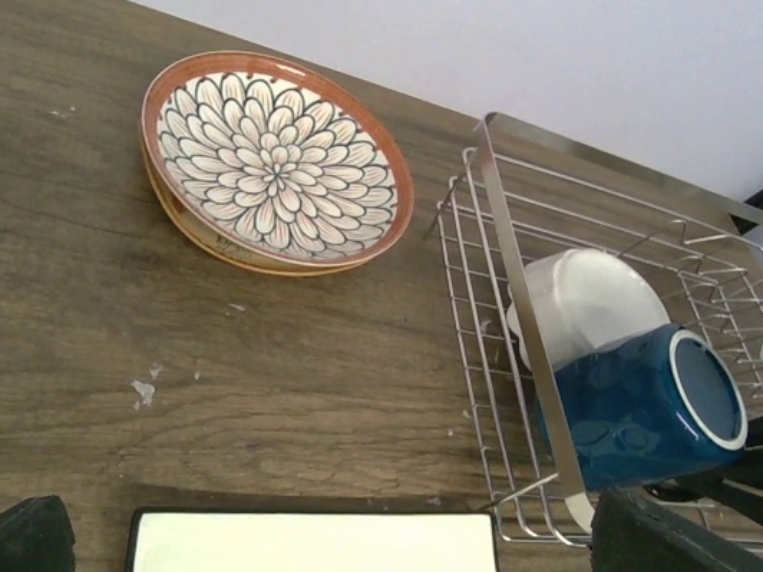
If only the left half of the picture were blacked out, would the mug be mostly blacked out too?
Answer:
no
In normalised coordinates running from -1 at the right edge to +1 at the left edge, is the mug's horizontal coordinate negative or positive?
Answer:
negative
Relative to the white scalloped bowl at pixel (588, 301), is steering to the left a move toward or away from it?
Answer:
away from
